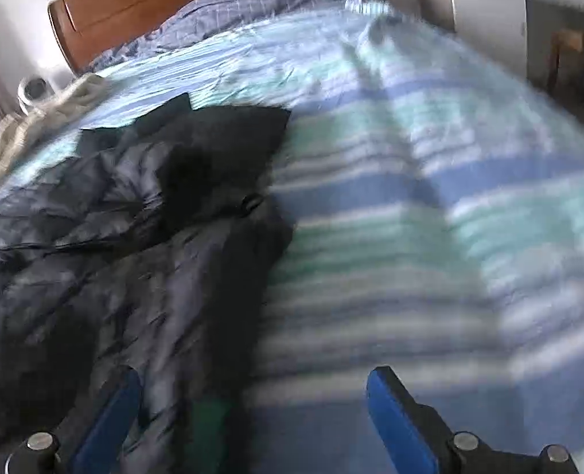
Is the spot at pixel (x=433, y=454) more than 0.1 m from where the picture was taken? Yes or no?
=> No.
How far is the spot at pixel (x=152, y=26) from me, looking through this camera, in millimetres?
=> ~1507 mm.
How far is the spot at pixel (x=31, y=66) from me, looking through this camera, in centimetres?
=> ~167.8 cm.
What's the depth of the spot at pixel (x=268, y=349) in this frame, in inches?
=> ~8.0 in.
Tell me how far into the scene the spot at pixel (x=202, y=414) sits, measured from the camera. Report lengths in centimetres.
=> ~14.1 cm.
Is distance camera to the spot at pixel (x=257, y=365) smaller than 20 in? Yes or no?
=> Yes.
